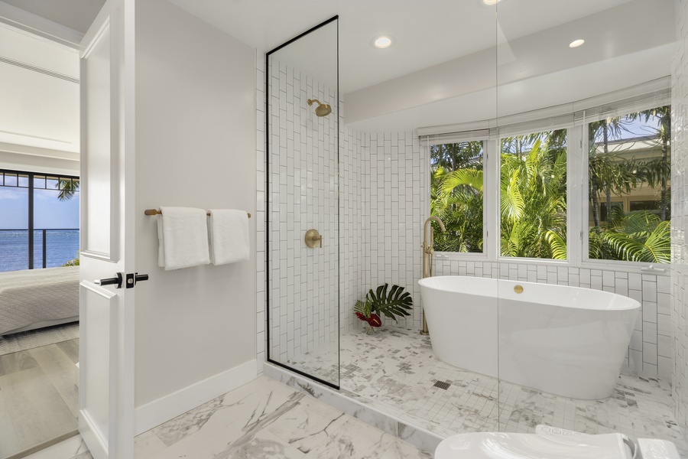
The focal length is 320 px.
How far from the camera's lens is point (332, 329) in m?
2.38

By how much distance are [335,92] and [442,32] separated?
904 millimetres

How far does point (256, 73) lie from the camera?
8.20 ft

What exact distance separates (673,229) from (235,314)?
2.33 m

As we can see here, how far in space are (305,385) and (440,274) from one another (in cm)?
181

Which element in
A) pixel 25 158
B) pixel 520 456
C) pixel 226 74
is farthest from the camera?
pixel 25 158

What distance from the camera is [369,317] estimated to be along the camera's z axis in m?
3.40

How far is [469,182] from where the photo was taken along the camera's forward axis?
3.04 m

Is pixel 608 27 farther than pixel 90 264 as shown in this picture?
No

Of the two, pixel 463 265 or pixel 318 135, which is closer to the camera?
pixel 318 135

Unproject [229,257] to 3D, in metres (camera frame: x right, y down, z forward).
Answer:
(-0.76, 0.18, 2.15)

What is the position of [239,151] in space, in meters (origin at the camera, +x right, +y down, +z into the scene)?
(-0.76, -0.57, 2.36)

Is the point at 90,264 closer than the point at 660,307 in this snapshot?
No

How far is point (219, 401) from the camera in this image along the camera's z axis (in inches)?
85.0

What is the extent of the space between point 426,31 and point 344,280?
7.76 feet

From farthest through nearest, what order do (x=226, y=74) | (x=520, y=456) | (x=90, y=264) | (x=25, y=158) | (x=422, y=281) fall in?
(x=25, y=158) → (x=422, y=281) → (x=226, y=74) → (x=90, y=264) → (x=520, y=456)

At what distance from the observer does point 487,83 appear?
248cm

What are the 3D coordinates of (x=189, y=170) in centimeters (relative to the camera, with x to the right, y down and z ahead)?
(-98, -38, 205)

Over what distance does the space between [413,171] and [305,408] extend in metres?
2.59

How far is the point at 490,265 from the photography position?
91.8 inches

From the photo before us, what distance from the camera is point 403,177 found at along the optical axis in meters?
3.69

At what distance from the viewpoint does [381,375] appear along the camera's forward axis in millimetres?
2461

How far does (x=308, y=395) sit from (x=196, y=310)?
961 millimetres
